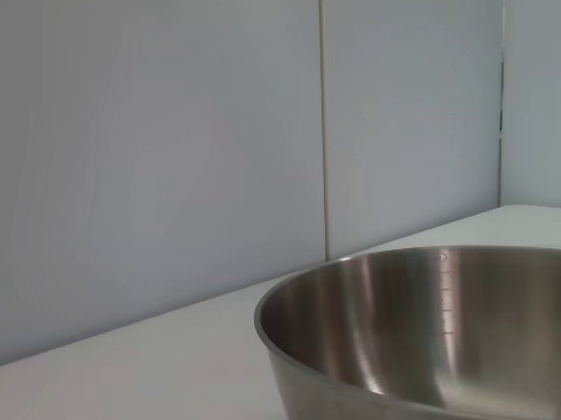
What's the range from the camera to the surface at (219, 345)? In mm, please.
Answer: The surface at (219, 345) sits about 512 mm away.
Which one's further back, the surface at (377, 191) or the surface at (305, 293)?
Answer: The surface at (377, 191) is the farther one.
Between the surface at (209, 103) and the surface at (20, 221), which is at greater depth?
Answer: Farther: the surface at (209, 103)
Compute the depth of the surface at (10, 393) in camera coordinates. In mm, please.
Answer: Looks like 447 mm.
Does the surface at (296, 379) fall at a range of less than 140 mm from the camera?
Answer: No.
